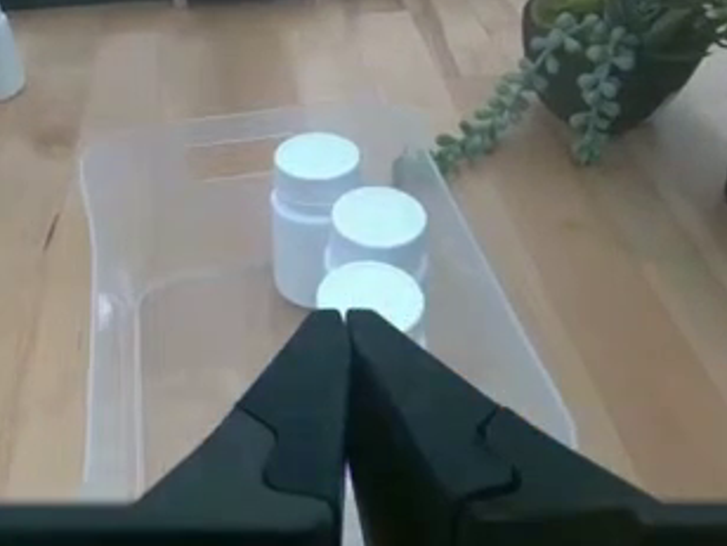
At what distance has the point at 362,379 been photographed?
87 millimetres

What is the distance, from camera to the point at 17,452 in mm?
285

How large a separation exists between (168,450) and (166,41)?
0.351 meters

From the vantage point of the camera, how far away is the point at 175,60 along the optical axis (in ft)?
1.693

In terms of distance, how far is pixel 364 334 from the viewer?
0.095 meters

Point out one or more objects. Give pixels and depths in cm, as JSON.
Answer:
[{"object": "basket", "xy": [140, 178], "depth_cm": 32.0}]

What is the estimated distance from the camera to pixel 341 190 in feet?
0.979

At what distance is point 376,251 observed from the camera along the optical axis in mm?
269

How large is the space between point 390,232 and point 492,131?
19.2 cm

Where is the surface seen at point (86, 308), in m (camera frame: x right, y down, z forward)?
(-0.130, 0.017, 0.342)

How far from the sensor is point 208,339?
332 mm

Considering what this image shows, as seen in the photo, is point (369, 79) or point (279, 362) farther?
point (369, 79)

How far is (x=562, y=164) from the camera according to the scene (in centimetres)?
43.6

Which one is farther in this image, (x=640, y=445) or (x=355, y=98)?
(x=355, y=98)

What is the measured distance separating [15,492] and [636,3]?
35.8 cm

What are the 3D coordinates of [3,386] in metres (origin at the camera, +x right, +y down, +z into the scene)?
(-0.153, 0.048, 0.308)

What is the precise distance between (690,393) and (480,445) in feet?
0.925
